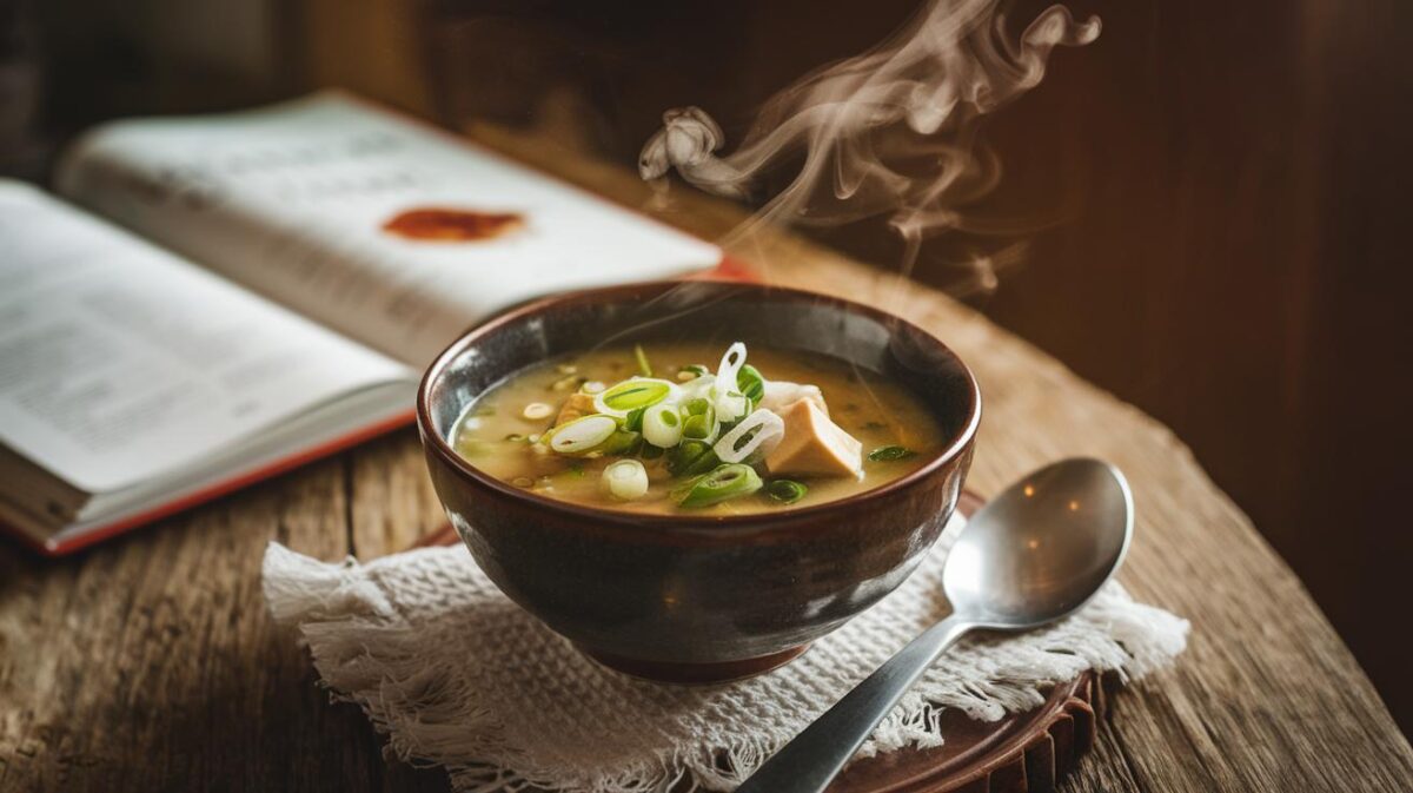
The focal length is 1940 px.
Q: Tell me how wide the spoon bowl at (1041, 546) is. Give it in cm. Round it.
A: 4
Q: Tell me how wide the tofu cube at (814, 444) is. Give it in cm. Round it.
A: 2
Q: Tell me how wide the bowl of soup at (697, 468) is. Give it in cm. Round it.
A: 12
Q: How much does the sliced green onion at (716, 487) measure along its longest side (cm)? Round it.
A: 2
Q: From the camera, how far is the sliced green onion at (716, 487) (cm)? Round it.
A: 44
